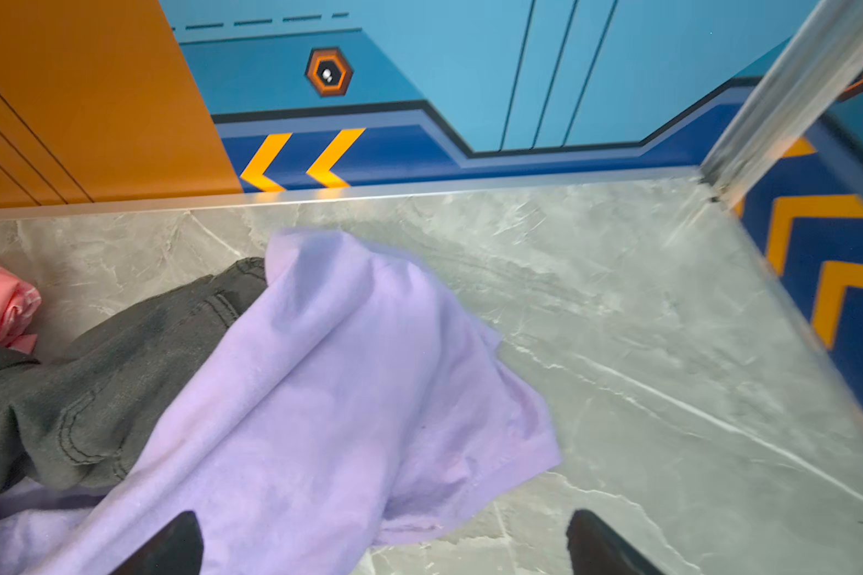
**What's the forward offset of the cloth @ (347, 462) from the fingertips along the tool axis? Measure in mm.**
123

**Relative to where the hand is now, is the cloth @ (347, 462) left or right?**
left

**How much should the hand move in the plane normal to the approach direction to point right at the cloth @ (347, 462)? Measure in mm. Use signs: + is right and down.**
(-24, 109)

